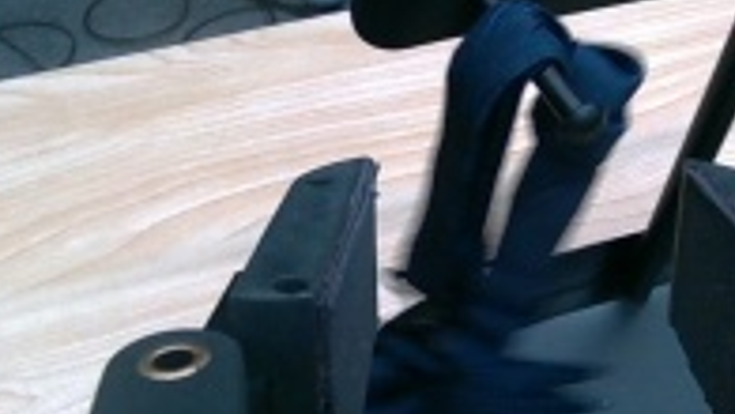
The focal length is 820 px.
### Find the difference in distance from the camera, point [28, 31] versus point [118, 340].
Roughly 108.5 cm.

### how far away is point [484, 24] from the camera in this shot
Roughly 15.0 cm.

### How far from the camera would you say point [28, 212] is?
Roughly 36.8 cm.

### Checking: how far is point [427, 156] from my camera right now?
Roughly 38.4 cm.

